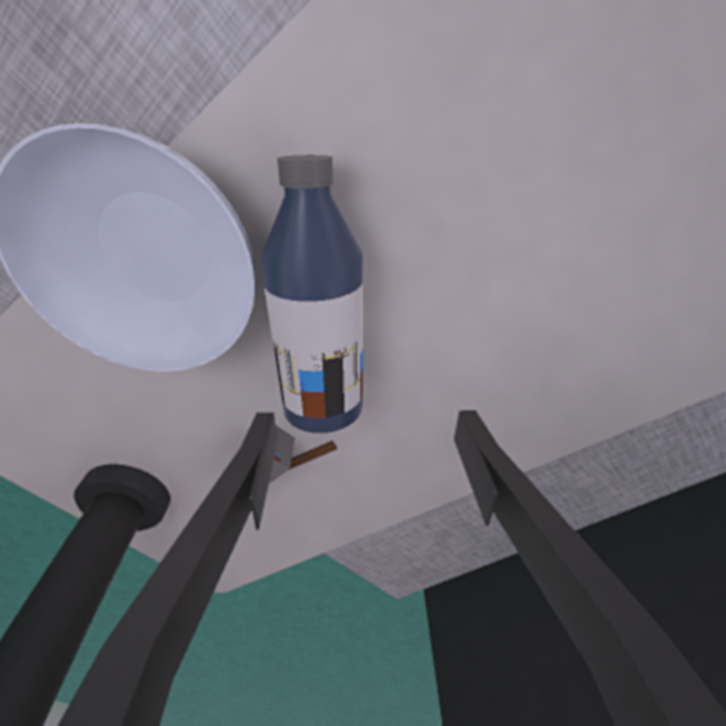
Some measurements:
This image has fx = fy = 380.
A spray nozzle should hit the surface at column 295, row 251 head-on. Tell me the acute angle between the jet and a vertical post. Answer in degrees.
31°
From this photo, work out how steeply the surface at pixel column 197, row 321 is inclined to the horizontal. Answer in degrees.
30°
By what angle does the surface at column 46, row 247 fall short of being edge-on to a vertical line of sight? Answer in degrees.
48°
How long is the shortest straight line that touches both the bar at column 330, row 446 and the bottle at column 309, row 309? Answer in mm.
70 mm
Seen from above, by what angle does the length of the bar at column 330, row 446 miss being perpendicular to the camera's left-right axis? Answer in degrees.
61°
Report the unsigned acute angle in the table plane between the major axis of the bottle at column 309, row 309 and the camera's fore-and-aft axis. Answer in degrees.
1°
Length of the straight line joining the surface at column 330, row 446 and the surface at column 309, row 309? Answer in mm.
183 mm
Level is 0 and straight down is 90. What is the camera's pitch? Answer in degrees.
56°
